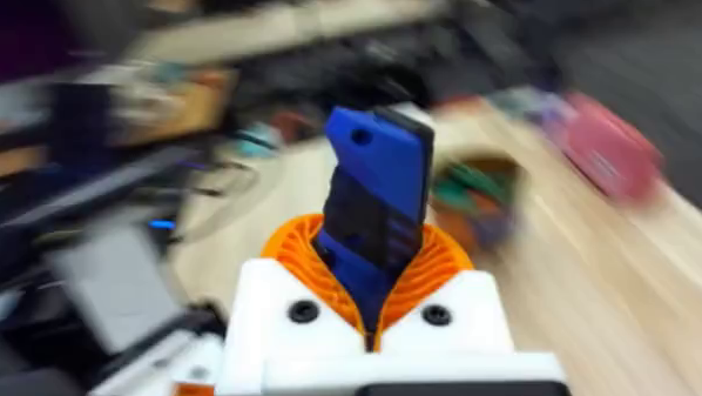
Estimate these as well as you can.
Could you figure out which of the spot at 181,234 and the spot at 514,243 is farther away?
the spot at 181,234
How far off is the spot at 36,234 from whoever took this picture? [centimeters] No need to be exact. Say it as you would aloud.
twenty-nine centimetres
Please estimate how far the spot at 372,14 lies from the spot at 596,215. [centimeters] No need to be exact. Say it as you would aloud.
one hundred seventy-five centimetres
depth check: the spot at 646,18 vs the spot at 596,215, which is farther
the spot at 646,18
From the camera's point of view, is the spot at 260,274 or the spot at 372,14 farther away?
the spot at 372,14
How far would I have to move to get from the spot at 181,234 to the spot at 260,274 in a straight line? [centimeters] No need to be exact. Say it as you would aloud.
sixty-six centimetres
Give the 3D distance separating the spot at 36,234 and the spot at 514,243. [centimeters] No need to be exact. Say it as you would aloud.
fifty-three centimetres
